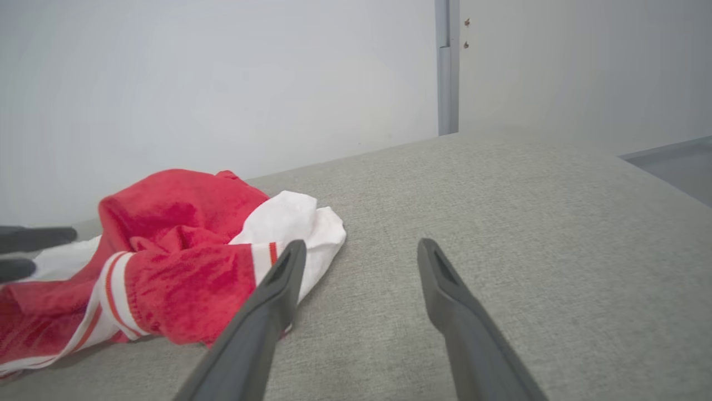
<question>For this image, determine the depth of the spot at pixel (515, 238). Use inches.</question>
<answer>About 7.9 inches</answer>
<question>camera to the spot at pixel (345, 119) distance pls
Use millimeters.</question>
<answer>About 543 millimeters</answer>
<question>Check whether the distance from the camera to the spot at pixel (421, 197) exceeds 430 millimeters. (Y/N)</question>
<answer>N</answer>
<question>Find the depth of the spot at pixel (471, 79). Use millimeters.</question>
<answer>About 573 millimeters</answer>
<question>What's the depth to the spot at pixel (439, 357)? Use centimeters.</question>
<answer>About 14.6 centimeters</answer>
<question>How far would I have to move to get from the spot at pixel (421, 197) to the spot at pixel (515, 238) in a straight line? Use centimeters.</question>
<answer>About 8.8 centimeters</answer>
